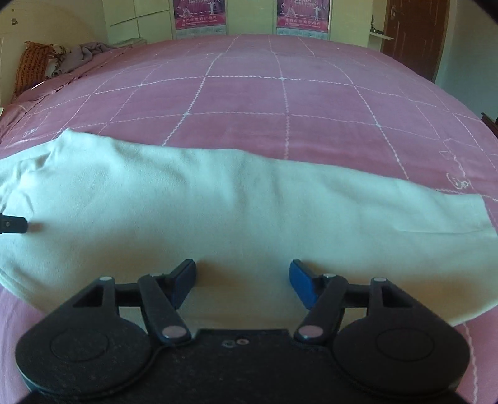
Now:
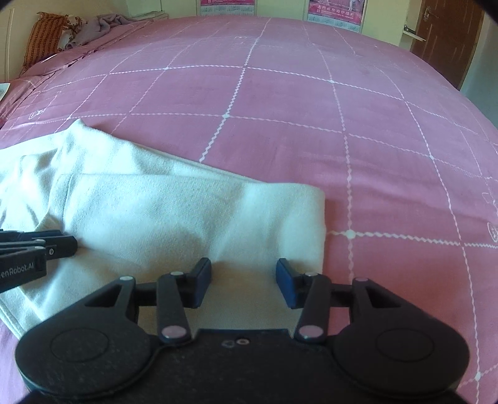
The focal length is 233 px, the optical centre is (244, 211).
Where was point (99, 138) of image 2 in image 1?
[85, 137]
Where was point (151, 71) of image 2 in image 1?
[128, 88]
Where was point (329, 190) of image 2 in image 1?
[268, 153]
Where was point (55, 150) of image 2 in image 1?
[49, 153]
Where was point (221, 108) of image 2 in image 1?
[183, 109]
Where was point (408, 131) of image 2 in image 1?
[354, 107]
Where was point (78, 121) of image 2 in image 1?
[67, 129]
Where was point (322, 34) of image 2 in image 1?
[285, 43]
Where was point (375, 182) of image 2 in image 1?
[313, 145]
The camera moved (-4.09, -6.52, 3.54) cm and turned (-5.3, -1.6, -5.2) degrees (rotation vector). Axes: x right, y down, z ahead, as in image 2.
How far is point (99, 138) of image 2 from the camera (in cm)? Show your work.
Match in image 1: (85, 137)
Lens distortion: too large to triangulate
Estimated depth: about 23.3 cm
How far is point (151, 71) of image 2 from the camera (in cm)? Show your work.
Match in image 1: (128, 88)
Lens distortion: too large to triangulate
Estimated depth: about 37.1 cm
